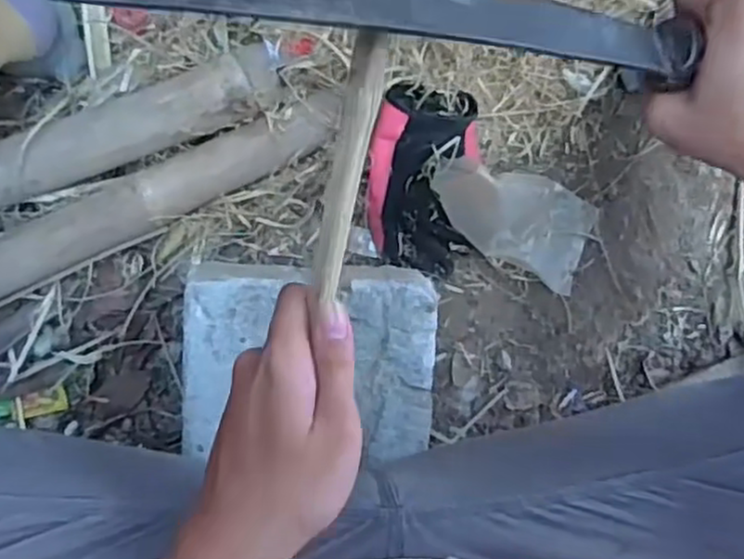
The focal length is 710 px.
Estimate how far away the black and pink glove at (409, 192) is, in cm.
63.3
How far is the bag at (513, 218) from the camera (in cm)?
64.6
